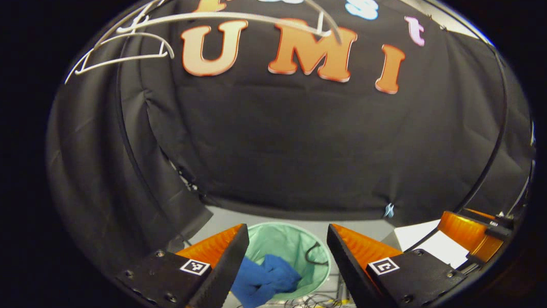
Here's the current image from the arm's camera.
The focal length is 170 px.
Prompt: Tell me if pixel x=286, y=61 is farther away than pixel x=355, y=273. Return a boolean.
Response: true

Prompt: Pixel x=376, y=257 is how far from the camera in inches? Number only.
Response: 3.2

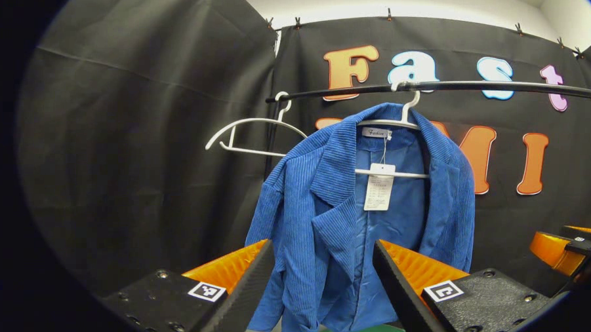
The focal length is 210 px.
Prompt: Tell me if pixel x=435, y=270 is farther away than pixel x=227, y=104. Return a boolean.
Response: false

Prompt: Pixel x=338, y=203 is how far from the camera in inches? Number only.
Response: 11.5

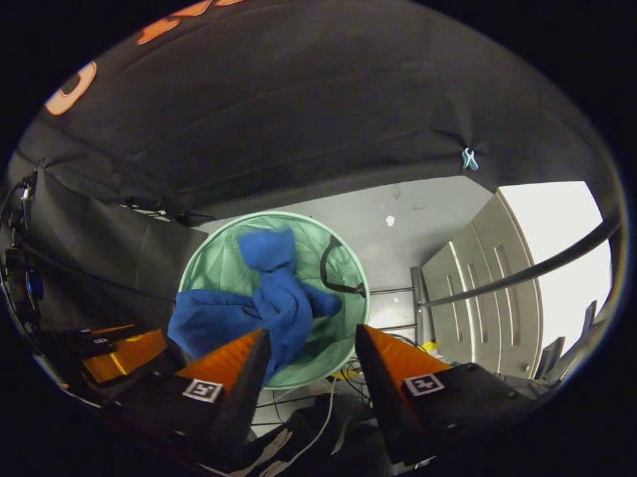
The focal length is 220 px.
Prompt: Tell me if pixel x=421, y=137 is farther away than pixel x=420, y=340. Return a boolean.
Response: true

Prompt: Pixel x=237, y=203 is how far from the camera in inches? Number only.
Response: 42.1

